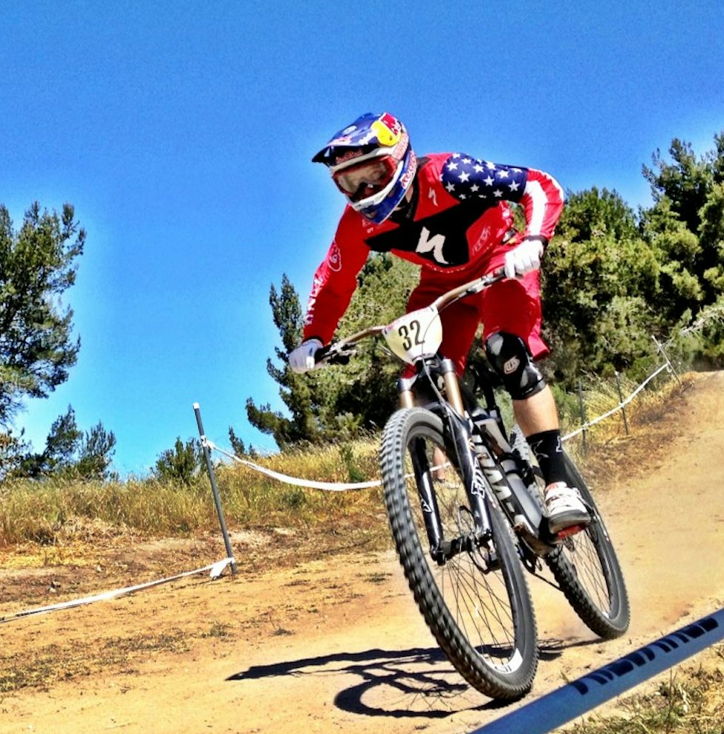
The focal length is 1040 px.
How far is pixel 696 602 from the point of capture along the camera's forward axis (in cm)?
585

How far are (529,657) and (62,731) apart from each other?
187cm

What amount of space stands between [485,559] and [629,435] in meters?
14.5

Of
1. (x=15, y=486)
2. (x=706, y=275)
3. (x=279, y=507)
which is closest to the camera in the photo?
(x=279, y=507)

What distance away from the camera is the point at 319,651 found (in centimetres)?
539

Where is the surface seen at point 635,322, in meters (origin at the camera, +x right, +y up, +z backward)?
(8.72, 1.43, -33.48)

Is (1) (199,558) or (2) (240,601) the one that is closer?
(2) (240,601)

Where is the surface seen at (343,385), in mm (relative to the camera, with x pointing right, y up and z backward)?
(-565, -576, -31599)

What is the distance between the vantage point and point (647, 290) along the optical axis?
40837 millimetres

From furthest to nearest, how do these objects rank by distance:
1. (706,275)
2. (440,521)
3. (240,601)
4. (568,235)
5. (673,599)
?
(706,275) > (568,235) > (240,601) > (673,599) > (440,521)

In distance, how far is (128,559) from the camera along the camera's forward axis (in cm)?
1080

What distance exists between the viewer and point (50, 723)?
4265mm

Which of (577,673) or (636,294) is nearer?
(577,673)

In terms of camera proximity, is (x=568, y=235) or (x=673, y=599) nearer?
(x=673, y=599)

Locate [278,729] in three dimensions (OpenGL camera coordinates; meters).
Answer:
(-0.31, -1.36, -3.88)

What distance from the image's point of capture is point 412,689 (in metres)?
4.41

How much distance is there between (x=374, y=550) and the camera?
10.7m

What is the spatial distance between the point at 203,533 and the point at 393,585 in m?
5.05

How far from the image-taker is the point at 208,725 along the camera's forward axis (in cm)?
401

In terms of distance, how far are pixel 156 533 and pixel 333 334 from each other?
316 inches

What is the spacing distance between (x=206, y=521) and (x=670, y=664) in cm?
1064

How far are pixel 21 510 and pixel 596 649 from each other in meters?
8.82

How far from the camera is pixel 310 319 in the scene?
15.8ft
